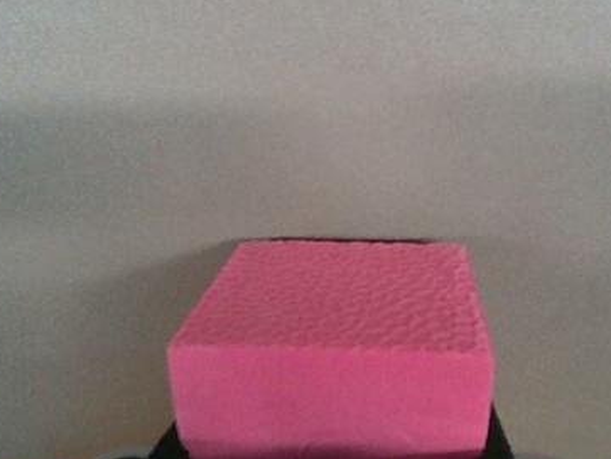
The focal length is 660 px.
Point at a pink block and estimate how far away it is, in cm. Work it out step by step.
Pixel: (333, 360)
Endpoints: (176, 414), (488, 414)
Span in the image = 488 - 176 = 312 px
Real span ~ 5.7 cm
Depth = focal length * real span / span in the image = 660 * 5.7 / 312 = 12.1 cm
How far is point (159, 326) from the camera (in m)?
0.186
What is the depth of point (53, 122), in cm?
17.1
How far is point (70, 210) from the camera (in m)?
0.177
